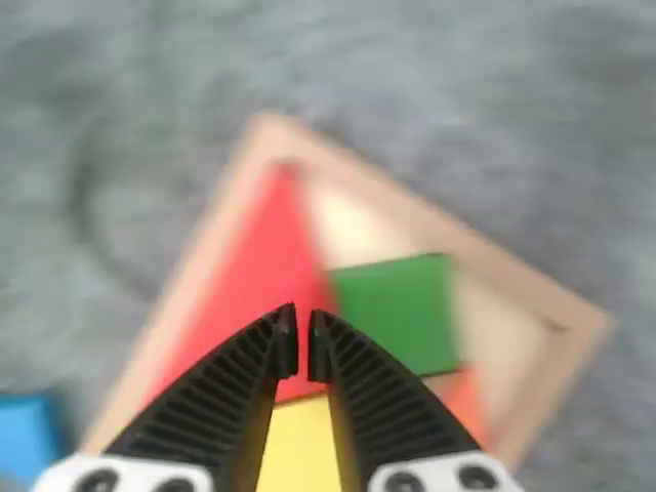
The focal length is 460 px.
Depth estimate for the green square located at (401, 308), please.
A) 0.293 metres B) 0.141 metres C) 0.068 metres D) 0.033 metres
B
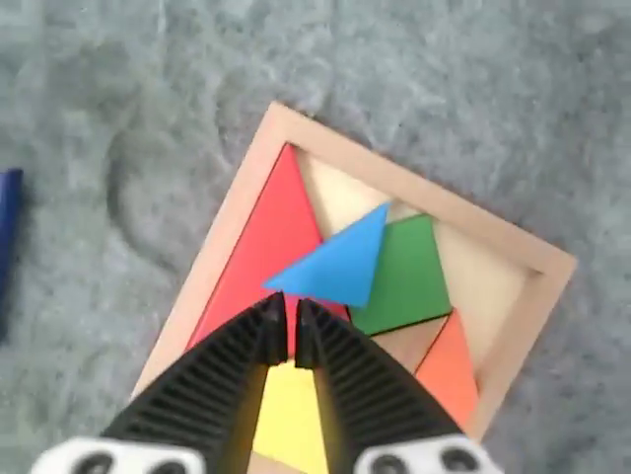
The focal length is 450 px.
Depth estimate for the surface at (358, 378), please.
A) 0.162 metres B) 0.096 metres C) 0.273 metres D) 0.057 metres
B
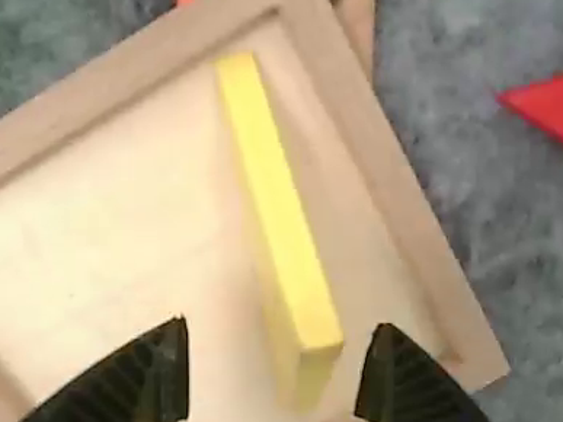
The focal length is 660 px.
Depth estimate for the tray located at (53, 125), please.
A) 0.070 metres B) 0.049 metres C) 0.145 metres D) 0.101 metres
C
